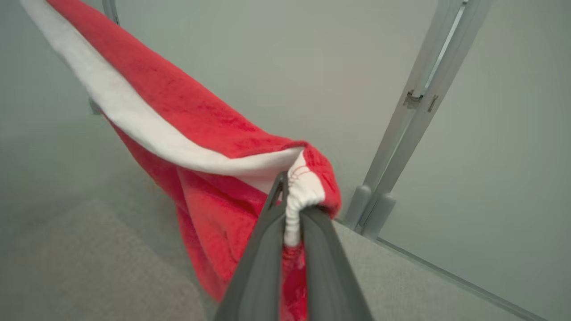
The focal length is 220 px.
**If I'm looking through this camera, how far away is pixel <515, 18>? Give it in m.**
0.267 meters

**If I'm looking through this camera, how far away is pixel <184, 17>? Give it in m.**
0.526 meters

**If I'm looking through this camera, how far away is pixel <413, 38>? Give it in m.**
0.338 meters

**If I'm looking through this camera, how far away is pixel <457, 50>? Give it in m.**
0.317 meters

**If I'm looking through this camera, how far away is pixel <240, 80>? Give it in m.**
0.523 meters

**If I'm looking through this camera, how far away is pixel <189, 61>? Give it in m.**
0.579 meters

